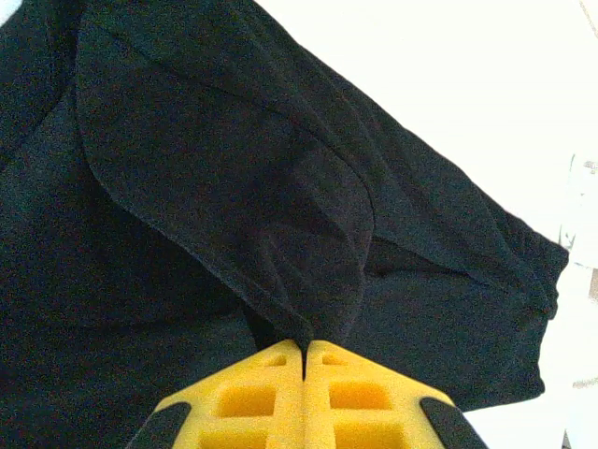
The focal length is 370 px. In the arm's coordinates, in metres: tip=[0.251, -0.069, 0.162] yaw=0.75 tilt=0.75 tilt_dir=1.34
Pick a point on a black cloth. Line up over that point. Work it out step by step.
Black cloth: at (234, 187)
Spot straight below the gripper: (156, 279)
Gap right in the image ≈ 0.043 m
Gap up in the image ≈ 0.049 m
Image right, in the arm's axes = (cos(yaw), sin(yaw)) = (cos(0.75), sin(0.75)) = (0.732, 0.682)
Image up, in the arm's axes = (-sin(yaw), cos(yaw)) = (-0.682, 0.732)
Move = gap right × image right + gap up × image up = 0.043 × (0.732, 0.682) + 0.049 × (-0.682, 0.732) = (-0.002, 0.065) m
New position = tip + move = (0.251, -0.069) + (-0.002, 0.065) = (0.249, -0.004) m
Distance to move = √((-0.002)² + 0.065²) = 0.065 m
Already lined up (within 0.02 m)? 0.065 ≥ 0.02, so no
